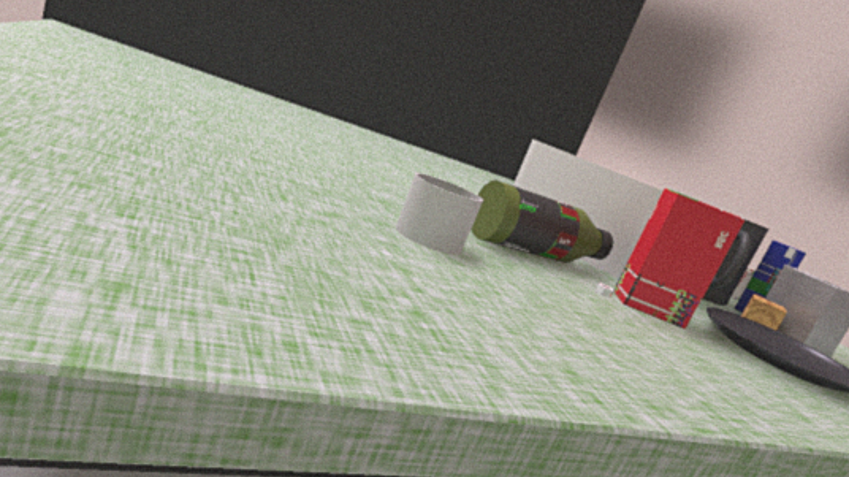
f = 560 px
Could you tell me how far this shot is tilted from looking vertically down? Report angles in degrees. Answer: approximately 77 deg
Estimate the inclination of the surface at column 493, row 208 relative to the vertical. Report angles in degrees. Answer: approximately 0 deg
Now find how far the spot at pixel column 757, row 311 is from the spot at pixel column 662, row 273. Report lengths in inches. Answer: approximately 8 inches
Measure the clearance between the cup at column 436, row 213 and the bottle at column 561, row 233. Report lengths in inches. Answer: approximately 2 inches
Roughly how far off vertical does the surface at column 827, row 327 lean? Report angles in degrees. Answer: approximately 0 deg
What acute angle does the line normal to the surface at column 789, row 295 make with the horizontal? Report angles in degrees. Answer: approximately 0 deg
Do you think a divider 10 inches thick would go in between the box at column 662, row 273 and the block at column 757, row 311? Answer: no
